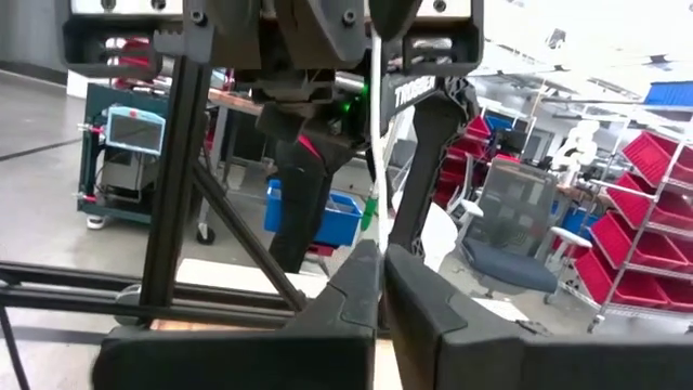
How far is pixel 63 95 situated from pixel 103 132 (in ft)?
14.384

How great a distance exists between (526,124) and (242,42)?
5197mm

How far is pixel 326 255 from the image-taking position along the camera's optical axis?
2066 millimetres

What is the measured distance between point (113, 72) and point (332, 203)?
1962 millimetres

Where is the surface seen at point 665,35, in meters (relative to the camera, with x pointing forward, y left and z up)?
(3.634, -3.310, 1.685)

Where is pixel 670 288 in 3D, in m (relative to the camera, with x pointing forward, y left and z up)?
(2.708, -2.514, -0.717)

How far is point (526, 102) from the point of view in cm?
478.7

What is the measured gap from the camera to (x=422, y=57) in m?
0.164

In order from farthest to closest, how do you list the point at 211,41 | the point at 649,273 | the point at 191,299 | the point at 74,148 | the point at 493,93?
1. the point at 493,93
2. the point at 74,148
3. the point at 649,273
4. the point at 191,299
5. the point at 211,41

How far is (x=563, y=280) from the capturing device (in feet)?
10.258

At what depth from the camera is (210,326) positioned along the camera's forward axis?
1.651 feet

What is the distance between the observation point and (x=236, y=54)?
0.136 metres

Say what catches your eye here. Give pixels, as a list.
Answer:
- cord (376, 141)

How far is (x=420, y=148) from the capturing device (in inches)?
20.28

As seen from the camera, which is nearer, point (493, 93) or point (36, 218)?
point (36, 218)

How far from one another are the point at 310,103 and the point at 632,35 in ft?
16.701

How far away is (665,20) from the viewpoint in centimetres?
361.2

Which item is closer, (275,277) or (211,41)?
(211,41)
